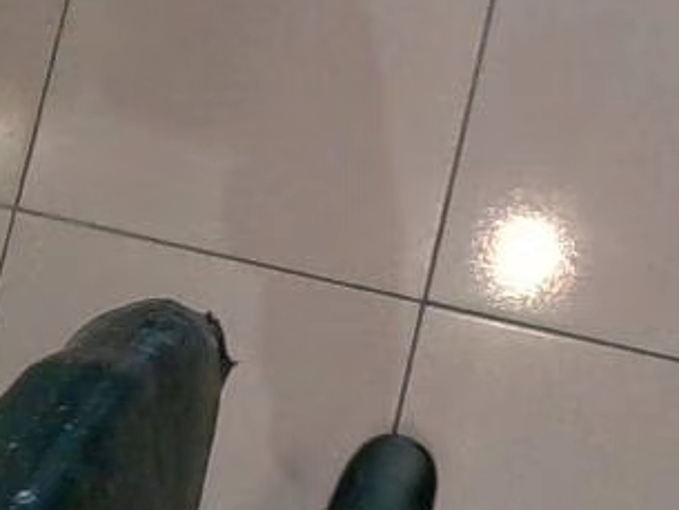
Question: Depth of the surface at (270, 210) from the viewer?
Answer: 0.649 m.

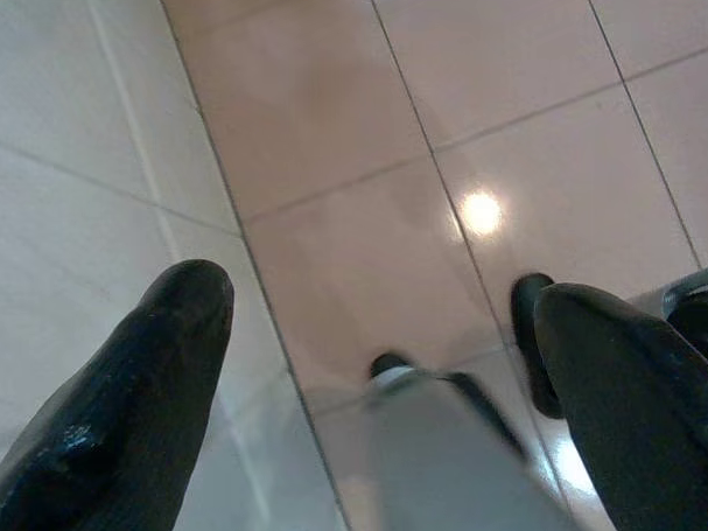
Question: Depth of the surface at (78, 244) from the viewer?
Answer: 0.264 m.

